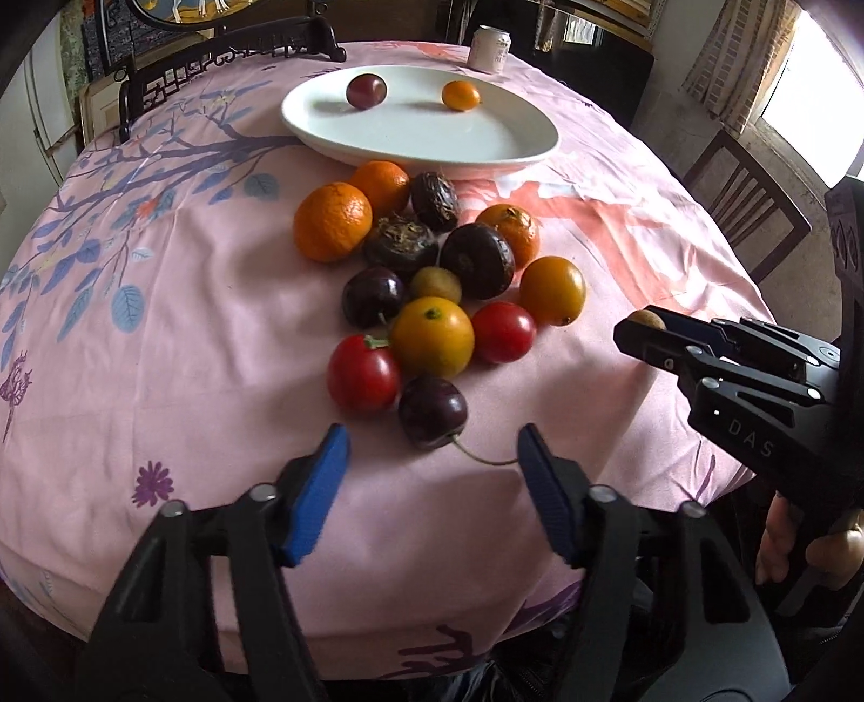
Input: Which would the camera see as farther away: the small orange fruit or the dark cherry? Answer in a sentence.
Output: The small orange fruit is the farther one.
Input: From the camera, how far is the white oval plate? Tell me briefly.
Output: About 259 mm from the camera.
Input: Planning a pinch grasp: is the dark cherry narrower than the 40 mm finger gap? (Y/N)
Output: Y
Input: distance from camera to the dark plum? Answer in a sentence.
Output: That's 245 mm.
